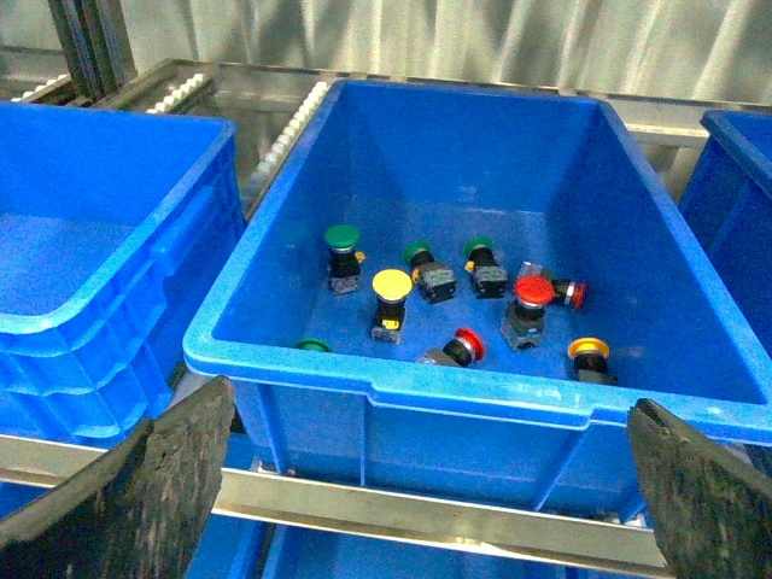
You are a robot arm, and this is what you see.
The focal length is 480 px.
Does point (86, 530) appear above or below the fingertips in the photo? below
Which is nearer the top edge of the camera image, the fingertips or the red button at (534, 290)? the red button at (534, 290)
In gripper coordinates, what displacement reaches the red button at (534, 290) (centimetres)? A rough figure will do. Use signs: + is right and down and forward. +15, +17, +35
